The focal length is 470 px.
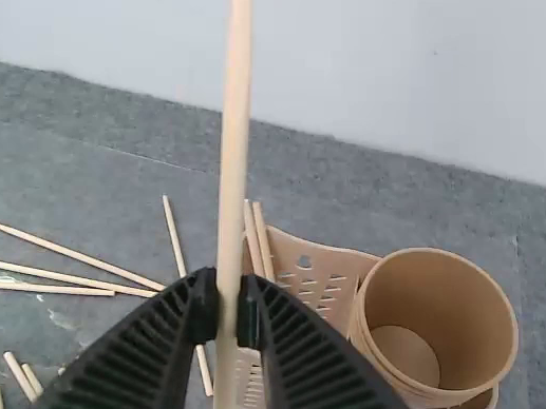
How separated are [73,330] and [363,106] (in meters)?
0.358

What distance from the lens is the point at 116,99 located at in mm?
545

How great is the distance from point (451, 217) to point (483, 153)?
96mm

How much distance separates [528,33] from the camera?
1.379 feet

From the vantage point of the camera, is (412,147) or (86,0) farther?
(412,147)

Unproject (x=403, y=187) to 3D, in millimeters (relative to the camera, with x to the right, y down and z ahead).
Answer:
(140, -19, 509)

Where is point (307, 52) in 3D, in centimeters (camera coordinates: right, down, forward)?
(3.5, -15.3, 47.8)

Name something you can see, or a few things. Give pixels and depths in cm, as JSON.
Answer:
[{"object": "white wall", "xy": [395, 44], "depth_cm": 45.3}, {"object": "basket", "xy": [312, 275], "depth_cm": 29.5}]

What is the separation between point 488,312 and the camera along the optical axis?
249 millimetres

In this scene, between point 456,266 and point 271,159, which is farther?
point 271,159

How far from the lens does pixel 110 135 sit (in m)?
0.515

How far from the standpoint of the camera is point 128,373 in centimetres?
9.0

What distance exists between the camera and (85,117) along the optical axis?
0.525 metres

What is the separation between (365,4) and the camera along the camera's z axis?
1.406 feet

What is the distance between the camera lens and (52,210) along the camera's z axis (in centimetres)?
45.1

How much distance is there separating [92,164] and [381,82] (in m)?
0.308

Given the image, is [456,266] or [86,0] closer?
[456,266]

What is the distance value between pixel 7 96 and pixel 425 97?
454mm
